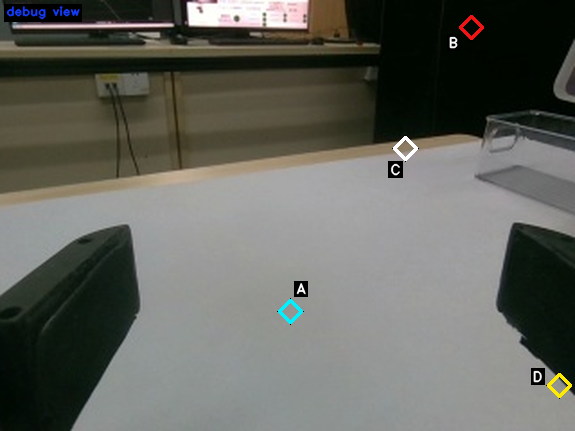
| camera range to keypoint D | 20.4 centimeters |
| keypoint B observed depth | 116.8 centimeters |
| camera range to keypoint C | 65.0 centimeters |
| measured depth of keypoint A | 24.9 centimeters |
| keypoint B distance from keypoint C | 77.1 centimeters |
